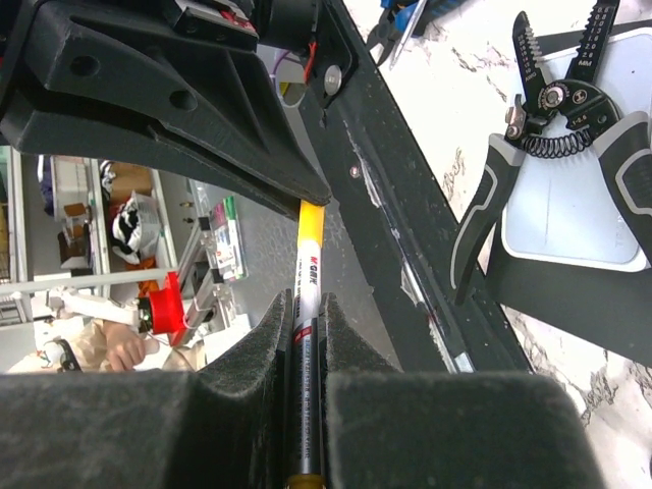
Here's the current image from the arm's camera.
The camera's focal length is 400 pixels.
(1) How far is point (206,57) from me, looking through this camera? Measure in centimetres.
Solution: 16.5 cm
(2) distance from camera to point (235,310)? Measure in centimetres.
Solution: 73.1 cm
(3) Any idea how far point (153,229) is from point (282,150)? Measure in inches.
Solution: 80.0 in
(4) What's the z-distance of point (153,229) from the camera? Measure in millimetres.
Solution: 2021 mm
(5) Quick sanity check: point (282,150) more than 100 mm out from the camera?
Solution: yes
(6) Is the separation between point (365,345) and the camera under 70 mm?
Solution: no
